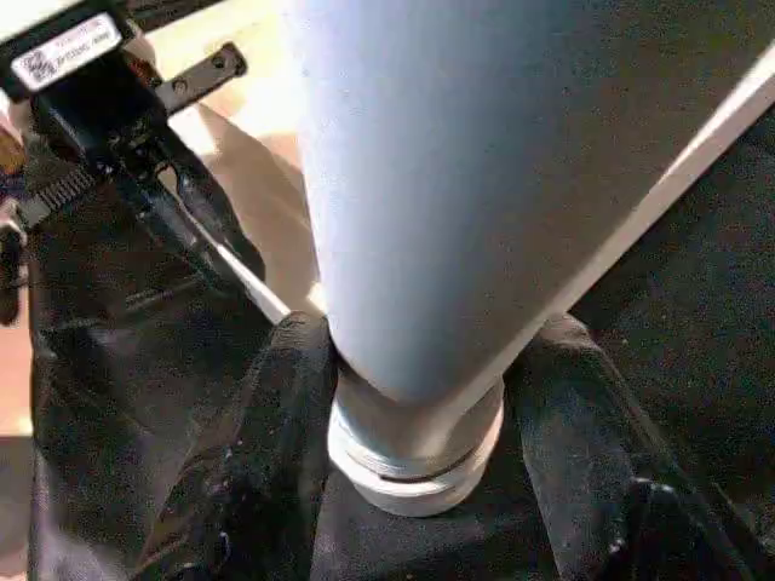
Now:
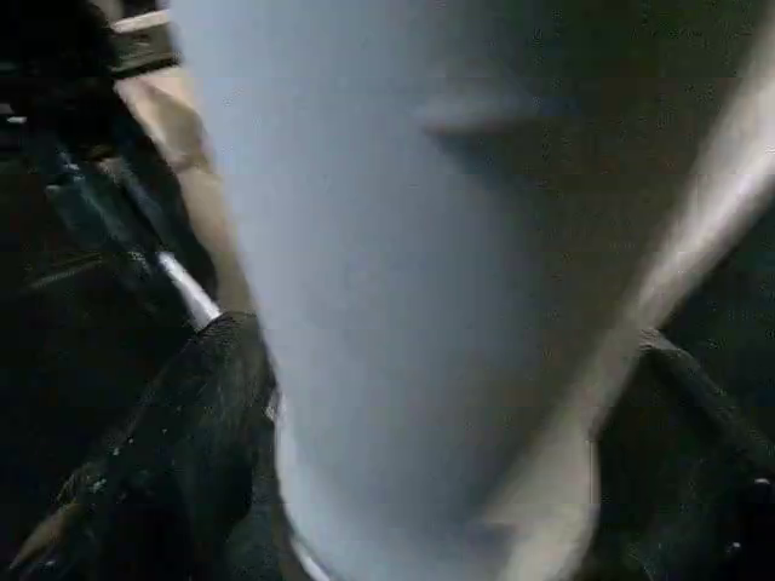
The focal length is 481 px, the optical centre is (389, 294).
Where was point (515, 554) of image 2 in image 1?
out of view
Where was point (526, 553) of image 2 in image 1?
out of view
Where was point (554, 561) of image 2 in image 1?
out of view
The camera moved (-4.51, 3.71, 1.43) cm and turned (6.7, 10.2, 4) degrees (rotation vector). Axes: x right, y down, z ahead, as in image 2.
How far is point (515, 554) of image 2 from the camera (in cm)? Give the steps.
In image 1: out of view, so can't triangulate
Estimated depth: about 7.4 cm
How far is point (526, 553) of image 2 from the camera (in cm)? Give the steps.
In image 1: out of view, so can't triangulate
Estimated depth: about 7.4 cm
